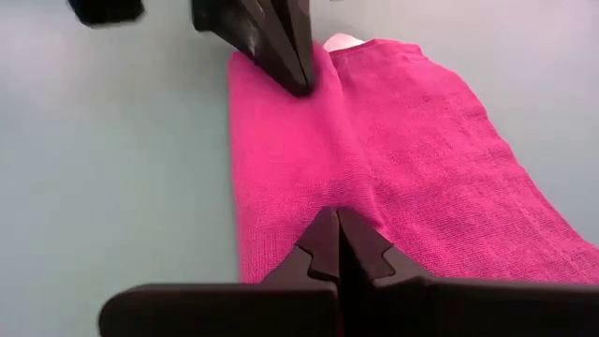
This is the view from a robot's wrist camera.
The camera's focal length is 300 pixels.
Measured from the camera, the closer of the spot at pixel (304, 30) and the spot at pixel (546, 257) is the spot at pixel (546, 257).
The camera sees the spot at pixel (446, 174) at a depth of 5 inches.
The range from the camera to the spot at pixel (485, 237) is 4 inches.
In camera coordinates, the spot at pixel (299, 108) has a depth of 5 inches.
